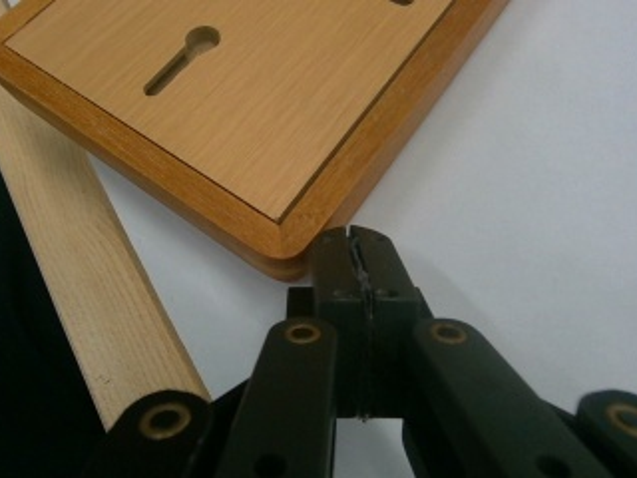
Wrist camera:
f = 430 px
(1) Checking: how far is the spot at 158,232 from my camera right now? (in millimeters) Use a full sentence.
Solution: From the viewpoint of this photo, the spot at 158,232 is 126mm away.
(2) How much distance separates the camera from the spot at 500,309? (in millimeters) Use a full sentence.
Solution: The spot at 500,309 lies at roughly 114mm from the camera.
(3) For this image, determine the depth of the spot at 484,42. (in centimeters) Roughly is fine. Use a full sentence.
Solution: From where the picture was taken, the spot at 484,42 is about 15cm away.
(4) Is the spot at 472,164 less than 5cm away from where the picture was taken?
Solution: no
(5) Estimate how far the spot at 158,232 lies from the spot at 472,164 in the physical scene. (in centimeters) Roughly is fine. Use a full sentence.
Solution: The spot at 472,164 and the spot at 158,232 sit about 10cm from each other.
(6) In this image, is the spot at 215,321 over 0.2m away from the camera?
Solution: no
